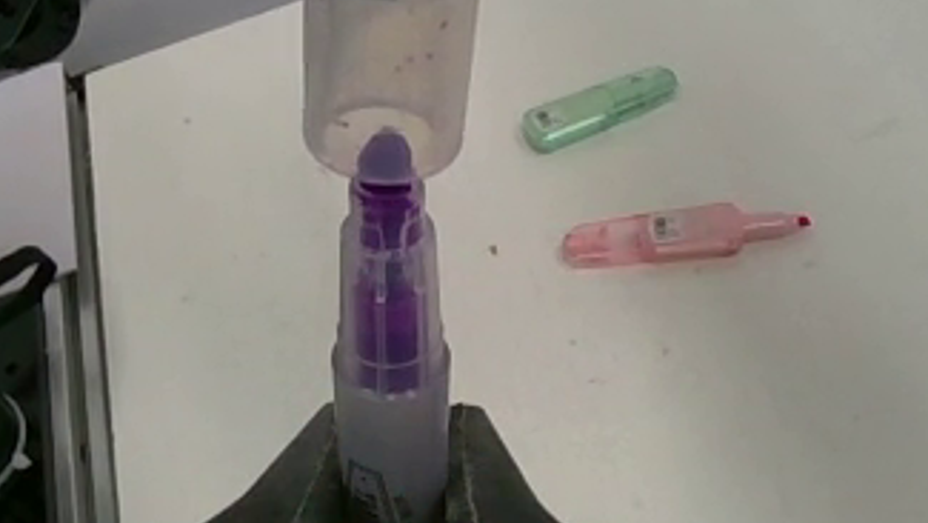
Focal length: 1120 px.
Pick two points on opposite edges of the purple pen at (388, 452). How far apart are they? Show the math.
True size ≈ 1.1 cm
Edges: (341, 452), (446, 452)
Size in pixels = 446 − 341 = 105 px
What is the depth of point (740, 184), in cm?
56.1
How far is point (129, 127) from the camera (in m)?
0.683
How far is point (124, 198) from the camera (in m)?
0.649
